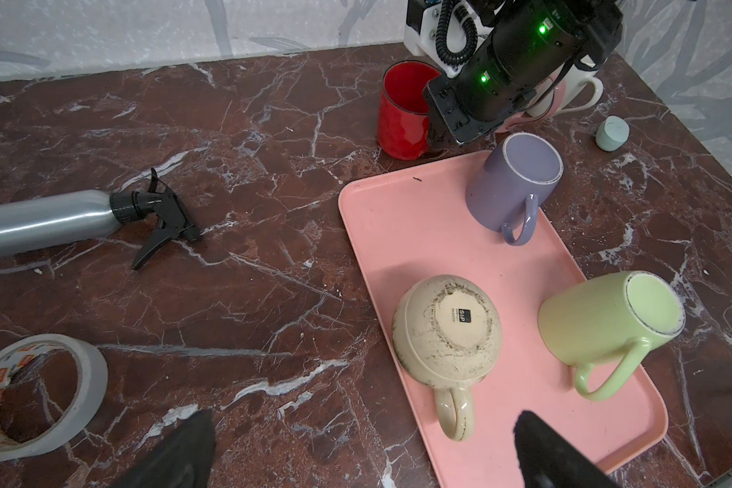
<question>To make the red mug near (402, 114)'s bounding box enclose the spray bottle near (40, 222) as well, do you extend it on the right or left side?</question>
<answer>left</answer>
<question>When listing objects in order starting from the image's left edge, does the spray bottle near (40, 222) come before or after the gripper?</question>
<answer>before</answer>
